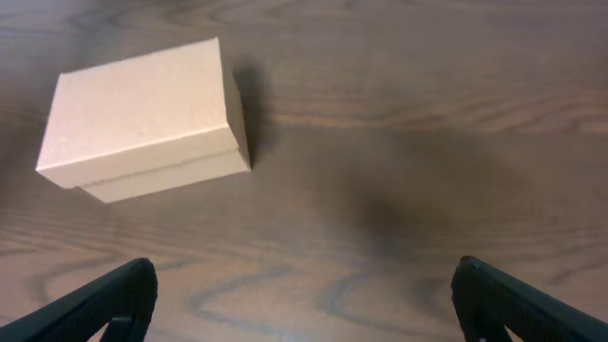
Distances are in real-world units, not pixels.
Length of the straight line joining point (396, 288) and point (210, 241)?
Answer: 20.8 centimetres.
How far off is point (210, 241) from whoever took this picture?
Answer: 35.3 centimetres.
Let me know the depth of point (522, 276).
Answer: 30.2 centimetres.
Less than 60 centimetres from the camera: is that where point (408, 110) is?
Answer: Yes.
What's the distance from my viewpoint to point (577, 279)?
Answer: 29.6 centimetres.
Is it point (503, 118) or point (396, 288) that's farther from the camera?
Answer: Point (503, 118).
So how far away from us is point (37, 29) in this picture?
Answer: 57.7 centimetres.
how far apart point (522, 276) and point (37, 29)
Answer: 85.2 centimetres.
